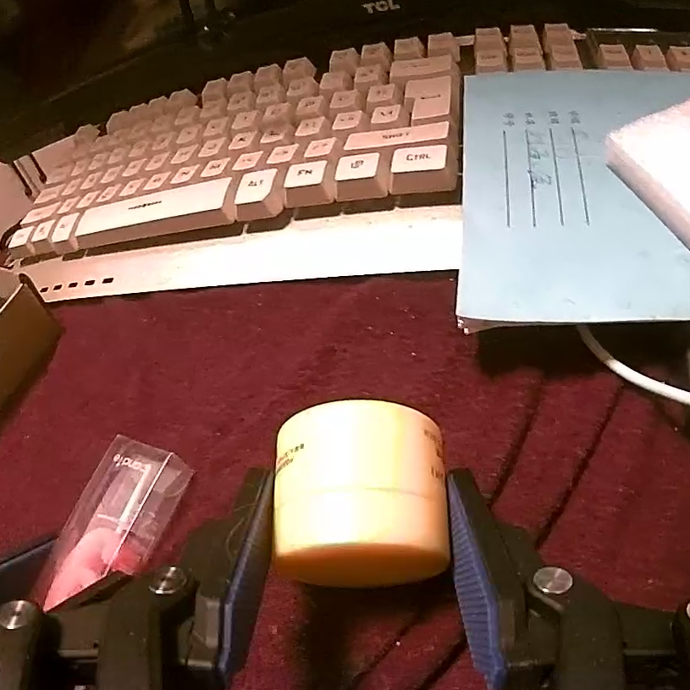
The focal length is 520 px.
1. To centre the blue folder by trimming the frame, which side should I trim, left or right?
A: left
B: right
A: left
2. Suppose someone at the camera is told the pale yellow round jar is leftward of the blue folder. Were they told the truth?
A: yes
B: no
A: yes
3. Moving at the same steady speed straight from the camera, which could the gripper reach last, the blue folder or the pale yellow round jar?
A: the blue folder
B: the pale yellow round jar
A: the blue folder
